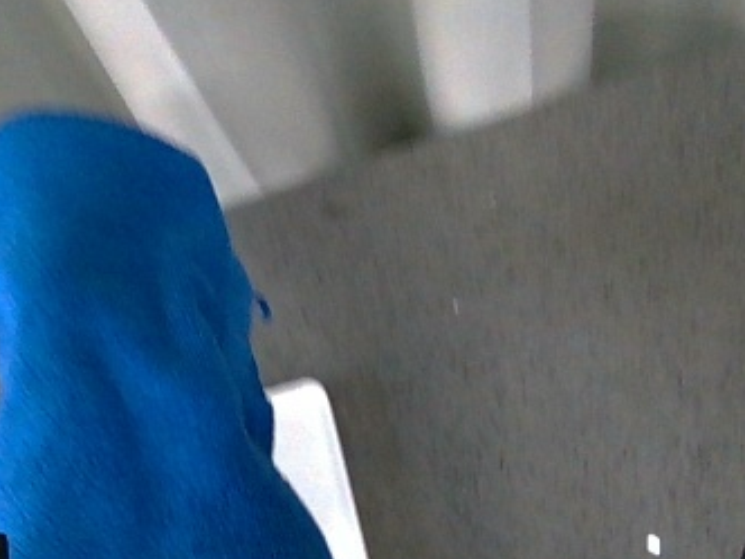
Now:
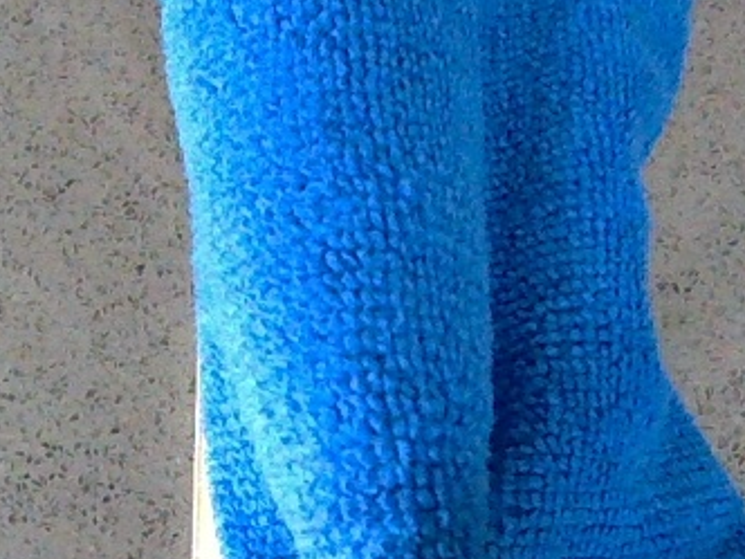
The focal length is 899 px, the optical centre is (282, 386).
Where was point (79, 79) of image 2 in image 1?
hidden
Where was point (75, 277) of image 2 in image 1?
hidden
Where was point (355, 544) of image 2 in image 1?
moved
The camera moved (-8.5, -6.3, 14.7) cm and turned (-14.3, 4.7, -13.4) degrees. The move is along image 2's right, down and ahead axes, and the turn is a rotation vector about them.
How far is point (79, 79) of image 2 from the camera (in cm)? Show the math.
In image 1: hidden, so can't triangulate
Depth ≈ 31.2 cm
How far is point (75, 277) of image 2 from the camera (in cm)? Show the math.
In image 1: hidden, so can't triangulate
Depth ≈ 29.3 cm
